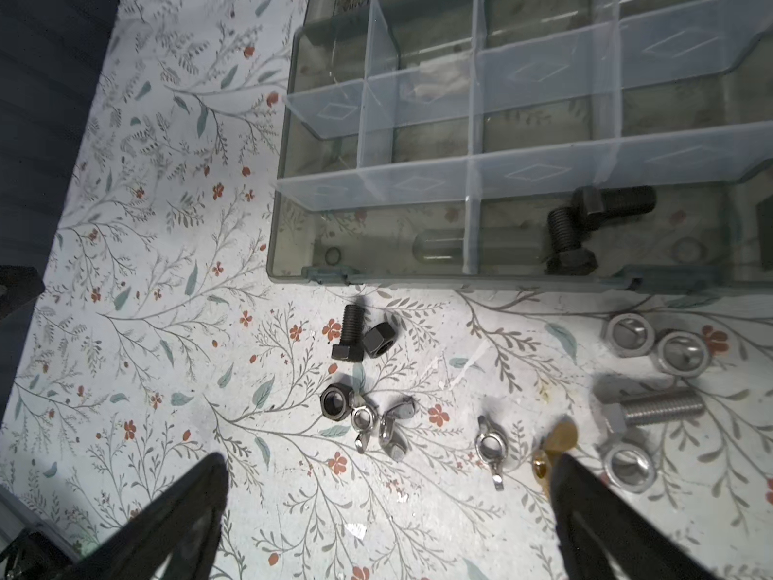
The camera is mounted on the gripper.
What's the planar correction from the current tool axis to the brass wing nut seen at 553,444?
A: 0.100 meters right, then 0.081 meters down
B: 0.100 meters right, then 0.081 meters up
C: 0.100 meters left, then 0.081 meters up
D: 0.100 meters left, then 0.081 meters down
A
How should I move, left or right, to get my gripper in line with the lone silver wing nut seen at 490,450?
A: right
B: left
A
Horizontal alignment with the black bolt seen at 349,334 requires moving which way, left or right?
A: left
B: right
A
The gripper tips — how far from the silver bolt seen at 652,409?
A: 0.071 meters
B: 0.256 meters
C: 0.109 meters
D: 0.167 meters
D
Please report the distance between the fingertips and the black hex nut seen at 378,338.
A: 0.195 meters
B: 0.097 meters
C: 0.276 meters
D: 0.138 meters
D
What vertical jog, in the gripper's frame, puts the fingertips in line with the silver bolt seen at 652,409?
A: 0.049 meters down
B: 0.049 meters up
A
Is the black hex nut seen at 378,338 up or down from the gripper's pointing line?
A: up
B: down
B
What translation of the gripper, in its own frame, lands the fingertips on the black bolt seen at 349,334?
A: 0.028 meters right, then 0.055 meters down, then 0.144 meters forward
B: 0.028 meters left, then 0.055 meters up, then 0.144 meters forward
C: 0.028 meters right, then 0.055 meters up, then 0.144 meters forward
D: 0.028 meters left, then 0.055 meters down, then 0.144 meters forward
D
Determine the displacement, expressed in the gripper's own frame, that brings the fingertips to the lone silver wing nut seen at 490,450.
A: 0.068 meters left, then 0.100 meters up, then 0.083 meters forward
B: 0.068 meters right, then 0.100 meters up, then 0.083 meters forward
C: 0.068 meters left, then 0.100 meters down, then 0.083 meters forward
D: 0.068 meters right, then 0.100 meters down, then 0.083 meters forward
D
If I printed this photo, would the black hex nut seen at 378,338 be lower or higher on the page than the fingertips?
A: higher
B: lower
A
